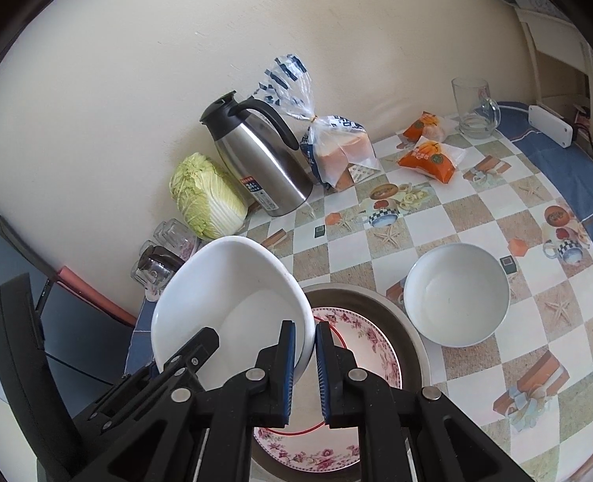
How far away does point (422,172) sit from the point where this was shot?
approx. 37.2 centimetres

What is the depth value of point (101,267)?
approx. 98.1 centimetres

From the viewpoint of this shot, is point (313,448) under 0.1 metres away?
nope

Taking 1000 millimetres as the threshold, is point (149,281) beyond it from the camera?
nope

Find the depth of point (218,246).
approx. 15.4 centimetres

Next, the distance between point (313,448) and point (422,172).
approx. 43.8 centimetres

